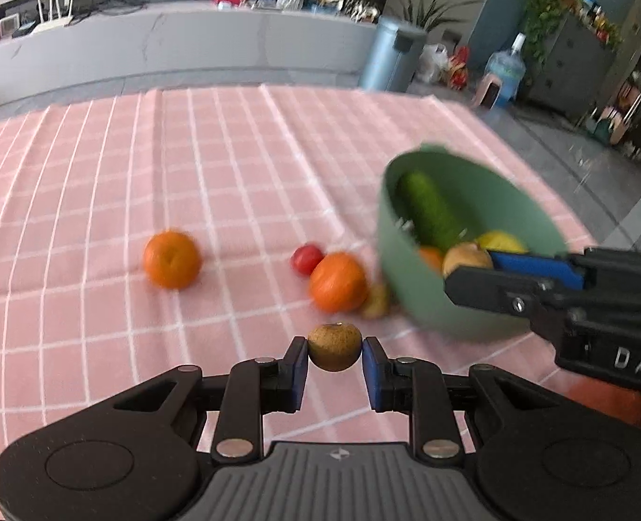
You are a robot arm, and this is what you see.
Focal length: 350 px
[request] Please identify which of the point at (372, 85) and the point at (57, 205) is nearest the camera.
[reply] The point at (57, 205), it seems.
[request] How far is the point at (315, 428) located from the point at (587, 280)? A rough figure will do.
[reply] Around 18 centimeters, point to point.
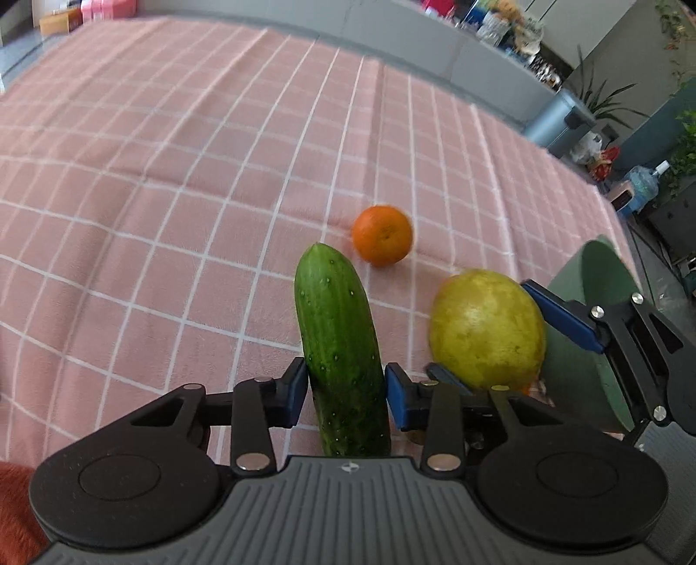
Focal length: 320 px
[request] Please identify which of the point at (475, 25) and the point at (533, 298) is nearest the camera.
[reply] The point at (533, 298), it seems.
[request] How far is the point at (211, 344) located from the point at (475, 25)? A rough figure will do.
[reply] Around 190 centimeters, point to point.
